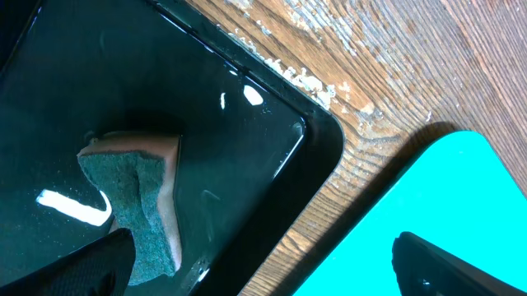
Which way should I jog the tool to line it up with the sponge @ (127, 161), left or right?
left

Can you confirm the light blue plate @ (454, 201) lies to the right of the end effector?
yes

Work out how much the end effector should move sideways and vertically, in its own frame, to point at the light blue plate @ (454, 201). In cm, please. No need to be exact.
right: 20 cm, then down: 10 cm

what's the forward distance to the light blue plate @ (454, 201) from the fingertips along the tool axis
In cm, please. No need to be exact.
15 cm

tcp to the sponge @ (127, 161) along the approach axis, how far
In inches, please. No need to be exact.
2 in

